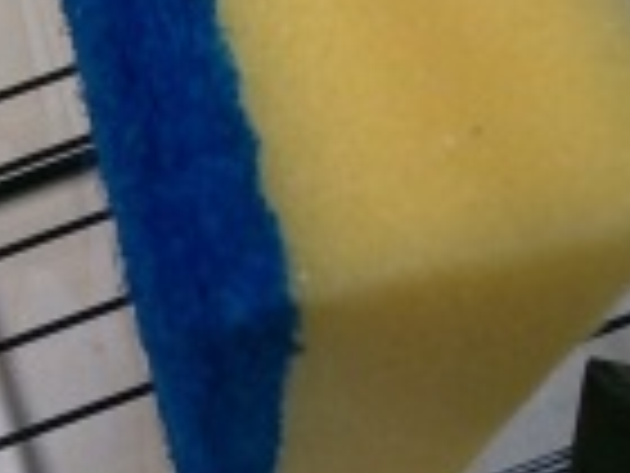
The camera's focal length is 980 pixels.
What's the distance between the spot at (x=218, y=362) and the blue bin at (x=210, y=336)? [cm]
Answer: I can't see the blue bin here.
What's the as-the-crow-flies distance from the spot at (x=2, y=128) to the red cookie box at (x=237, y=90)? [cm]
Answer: This photo doesn't show any red cookie box.
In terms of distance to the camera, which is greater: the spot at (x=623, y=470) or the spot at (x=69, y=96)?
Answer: the spot at (x=69, y=96)
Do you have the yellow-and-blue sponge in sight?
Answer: yes
